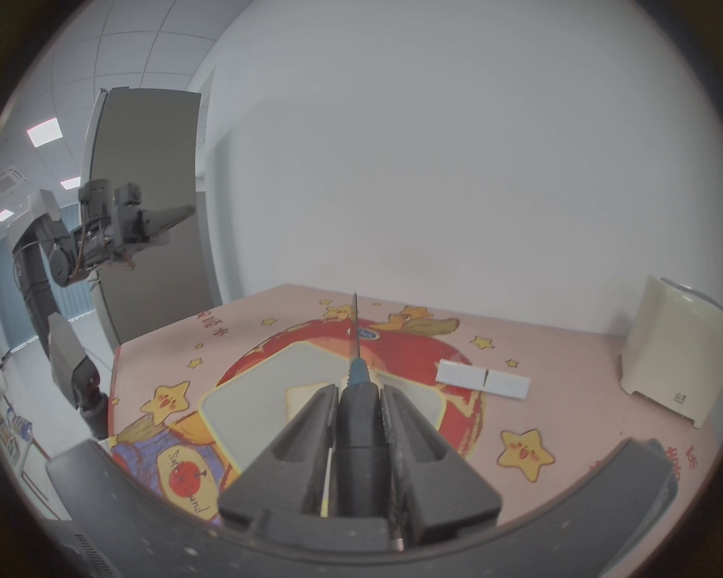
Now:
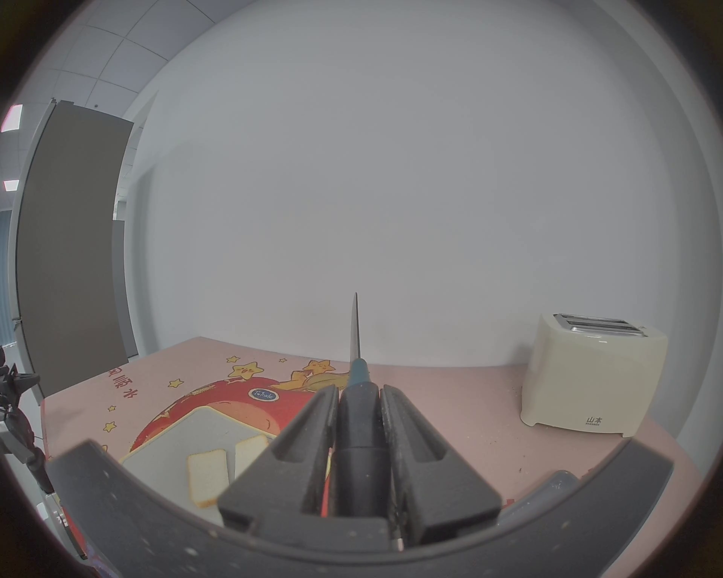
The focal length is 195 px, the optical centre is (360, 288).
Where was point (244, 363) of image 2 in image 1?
[338, 305]
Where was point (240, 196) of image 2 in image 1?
[330, 143]
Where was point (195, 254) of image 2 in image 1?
[283, 204]
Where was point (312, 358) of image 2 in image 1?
[407, 304]
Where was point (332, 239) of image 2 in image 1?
[436, 178]
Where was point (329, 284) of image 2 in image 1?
[432, 226]
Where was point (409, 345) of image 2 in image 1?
[513, 297]
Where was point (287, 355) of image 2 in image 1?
[380, 300]
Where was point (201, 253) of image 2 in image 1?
[290, 203]
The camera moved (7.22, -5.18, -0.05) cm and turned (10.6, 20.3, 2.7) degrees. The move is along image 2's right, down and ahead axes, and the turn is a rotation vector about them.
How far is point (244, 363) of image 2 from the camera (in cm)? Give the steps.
In image 1: (338, 305)
Lens distortion: too large to triangulate
Depth by eye ≈ 42.9 cm
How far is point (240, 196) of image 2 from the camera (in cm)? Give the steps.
In image 1: (330, 143)
Lens distortion: too large to triangulate
Depth by eye ≈ 47.8 cm
